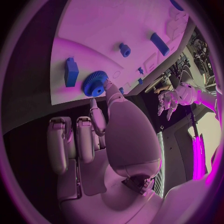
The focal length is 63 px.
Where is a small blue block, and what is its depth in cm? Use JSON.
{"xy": [71, 72], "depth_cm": 5.8}
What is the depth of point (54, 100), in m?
0.104
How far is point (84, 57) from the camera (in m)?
0.074
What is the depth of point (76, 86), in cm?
11.4
